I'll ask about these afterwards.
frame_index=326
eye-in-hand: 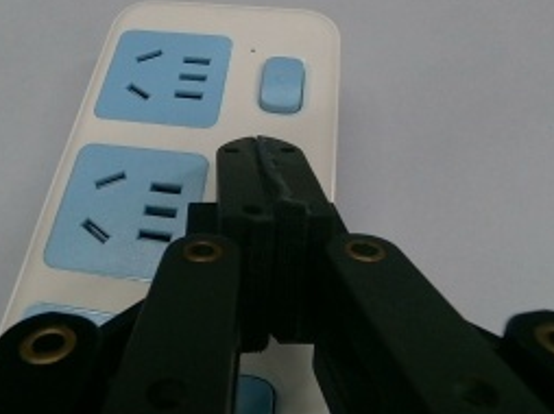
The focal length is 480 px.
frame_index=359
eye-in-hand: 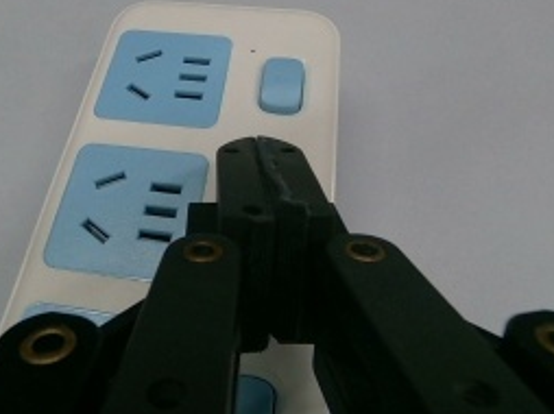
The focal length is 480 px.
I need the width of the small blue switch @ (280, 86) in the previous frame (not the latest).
12 mm
